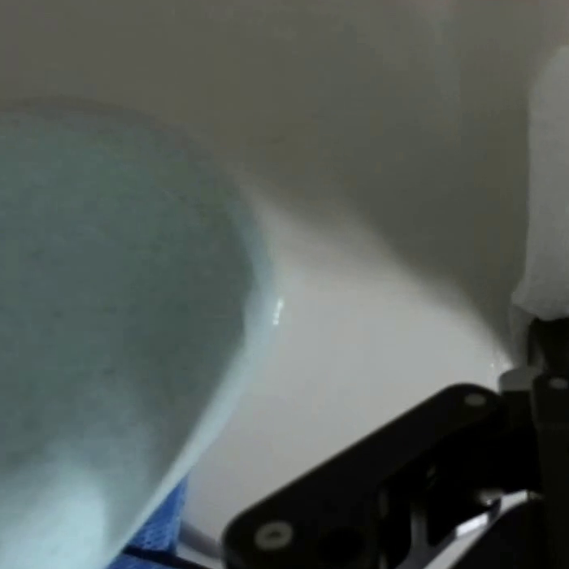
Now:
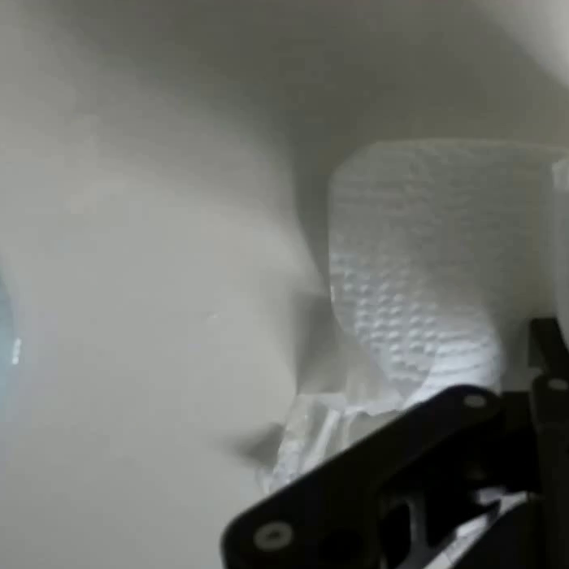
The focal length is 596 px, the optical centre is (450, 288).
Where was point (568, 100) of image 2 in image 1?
out of view
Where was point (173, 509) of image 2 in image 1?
hidden
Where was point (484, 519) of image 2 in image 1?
moved
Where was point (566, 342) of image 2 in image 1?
on the gripper
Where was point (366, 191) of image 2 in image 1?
out of view
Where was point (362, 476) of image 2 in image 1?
on the gripper
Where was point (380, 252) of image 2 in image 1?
out of view
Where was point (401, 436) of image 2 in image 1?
on the gripper
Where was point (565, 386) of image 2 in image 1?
on the gripper
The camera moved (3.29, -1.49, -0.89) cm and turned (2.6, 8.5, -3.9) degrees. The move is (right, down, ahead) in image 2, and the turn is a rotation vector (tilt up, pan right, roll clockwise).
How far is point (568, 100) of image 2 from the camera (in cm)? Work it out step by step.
Same point in image 1: out of view, so can't triangulate
Estimated depth ≈ 15.8 cm
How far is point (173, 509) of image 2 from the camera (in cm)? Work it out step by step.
Same point in image 1: hidden, so can't triangulate
Estimated depth ≈ 18.0 cm
